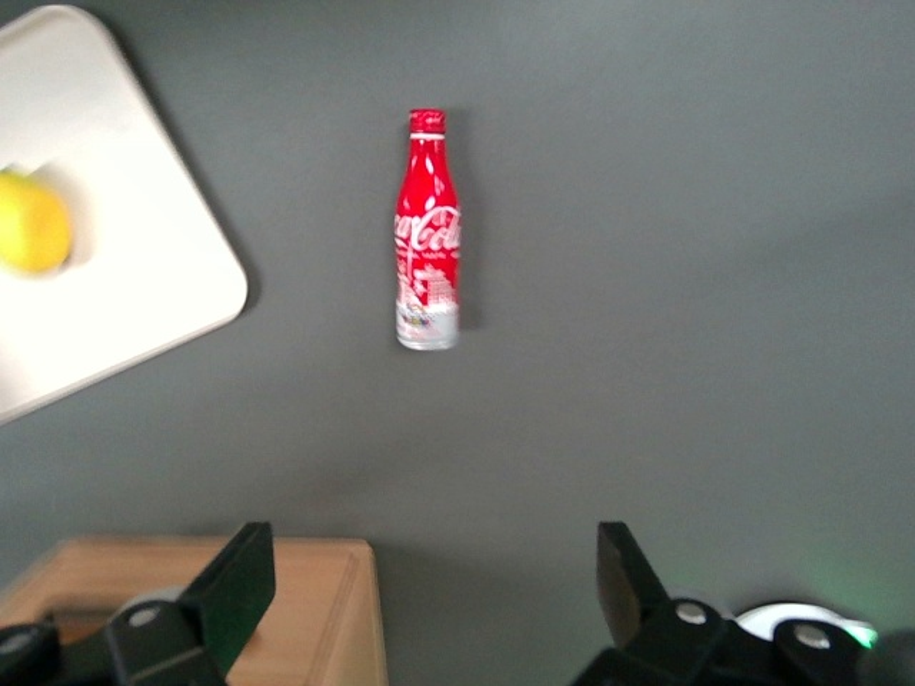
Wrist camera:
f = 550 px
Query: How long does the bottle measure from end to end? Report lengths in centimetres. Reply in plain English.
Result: Around 18.2 cm, longest side.
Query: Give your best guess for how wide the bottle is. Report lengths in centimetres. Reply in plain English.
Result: My estimate is 5.1 cm.
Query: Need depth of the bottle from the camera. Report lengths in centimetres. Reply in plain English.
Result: Approximately 41.1 cm.
